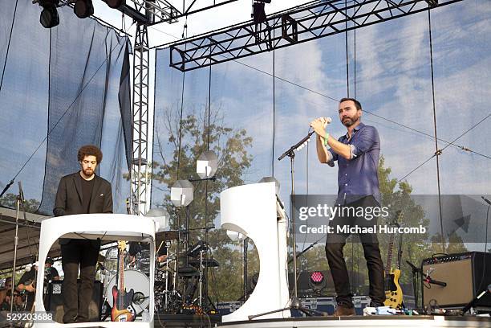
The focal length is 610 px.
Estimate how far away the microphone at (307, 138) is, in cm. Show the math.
Edges: (280, 160), (327, 117)
Physical span across the view ~ 38.8 cm
Span in pixels = sqrt((327 - 280)**2 + (160 - 117)**2) = 64 px
Distance from the camera = focal length * physical span / span in pixels = 610 * 38.8 / 64 = 369.8 cm
